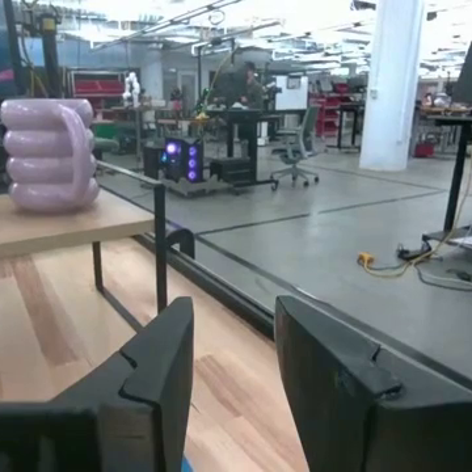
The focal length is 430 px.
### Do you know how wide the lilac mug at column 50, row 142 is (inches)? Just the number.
3.1

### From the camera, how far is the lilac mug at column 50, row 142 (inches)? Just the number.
15.3

